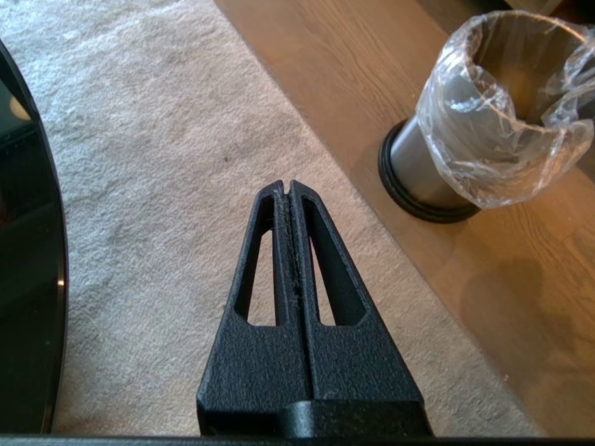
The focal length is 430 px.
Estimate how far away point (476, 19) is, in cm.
58.1
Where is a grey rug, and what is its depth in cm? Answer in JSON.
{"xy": [179, 129], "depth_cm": 85.7}
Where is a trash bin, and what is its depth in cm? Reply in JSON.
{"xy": [497, 134], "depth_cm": 53.8}
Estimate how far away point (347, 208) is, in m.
0.814
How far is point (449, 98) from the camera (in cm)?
56.5
